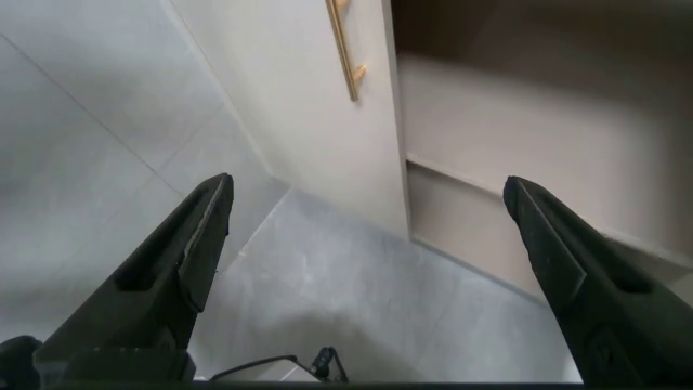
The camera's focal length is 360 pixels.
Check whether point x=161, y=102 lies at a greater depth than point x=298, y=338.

no

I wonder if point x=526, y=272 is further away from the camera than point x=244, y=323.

no

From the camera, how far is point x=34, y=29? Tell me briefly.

In camera coordinates, point x=34, y=29 has a depth of 46.3 cm.

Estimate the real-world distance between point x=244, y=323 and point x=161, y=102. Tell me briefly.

The straight-line distance between point x=244, y=323 and point x=161, y=102 is 59.5 cm.

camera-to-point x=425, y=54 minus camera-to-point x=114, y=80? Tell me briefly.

Point x=425, y=54 is farther from the camera than point x=114, y=80 by 11.7 cm.

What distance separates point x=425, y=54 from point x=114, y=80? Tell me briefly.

From point x=425, y=54 to point x=114, y=80 it is 54.3 cm.

